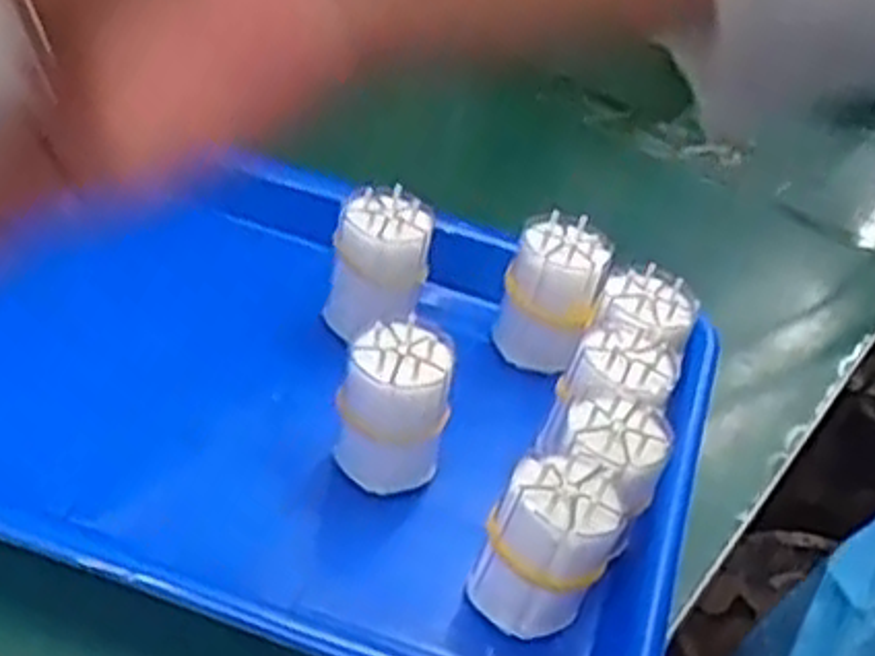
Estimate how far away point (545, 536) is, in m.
0.38
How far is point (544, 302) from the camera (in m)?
0.48
